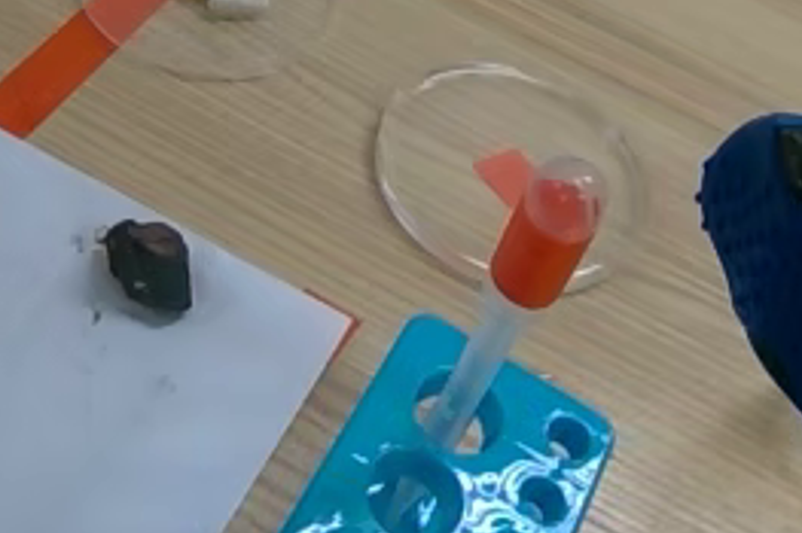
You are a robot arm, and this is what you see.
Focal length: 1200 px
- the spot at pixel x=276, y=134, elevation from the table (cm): 0.0
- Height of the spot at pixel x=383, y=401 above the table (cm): 2.7
